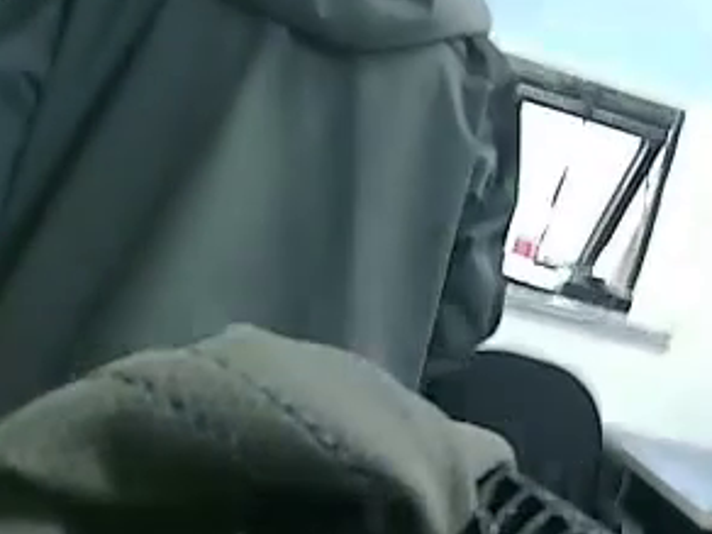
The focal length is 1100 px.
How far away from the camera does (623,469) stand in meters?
2.096

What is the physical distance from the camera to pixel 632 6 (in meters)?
2.517

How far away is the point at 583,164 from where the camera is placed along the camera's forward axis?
99.87 inches

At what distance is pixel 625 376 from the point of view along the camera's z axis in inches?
101.70

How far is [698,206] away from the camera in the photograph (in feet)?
8.451

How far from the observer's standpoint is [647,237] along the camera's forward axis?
2.561 m

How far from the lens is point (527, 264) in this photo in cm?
254.4

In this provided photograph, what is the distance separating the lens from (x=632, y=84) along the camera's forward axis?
2532 mm
